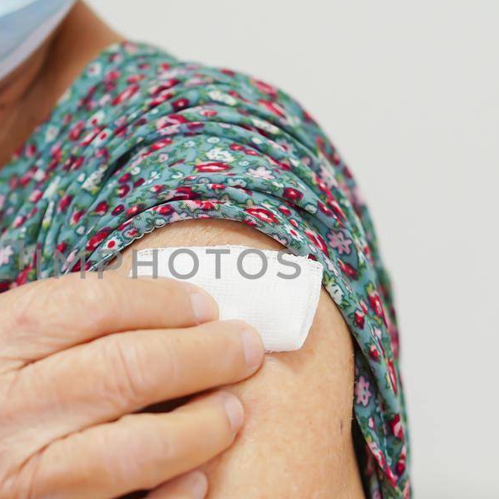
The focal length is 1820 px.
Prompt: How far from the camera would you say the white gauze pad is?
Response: 0.591 m

